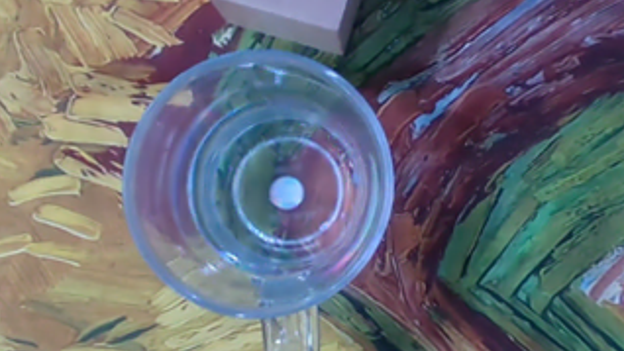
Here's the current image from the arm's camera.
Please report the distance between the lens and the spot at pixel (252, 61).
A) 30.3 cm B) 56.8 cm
A
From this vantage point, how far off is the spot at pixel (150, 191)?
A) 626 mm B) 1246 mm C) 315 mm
C
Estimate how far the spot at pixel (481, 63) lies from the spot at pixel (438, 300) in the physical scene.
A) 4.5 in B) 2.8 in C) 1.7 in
A
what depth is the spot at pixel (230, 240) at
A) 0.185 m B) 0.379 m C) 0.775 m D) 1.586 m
B
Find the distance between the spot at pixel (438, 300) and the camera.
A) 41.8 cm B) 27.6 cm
A
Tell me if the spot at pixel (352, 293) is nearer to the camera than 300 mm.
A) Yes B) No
B
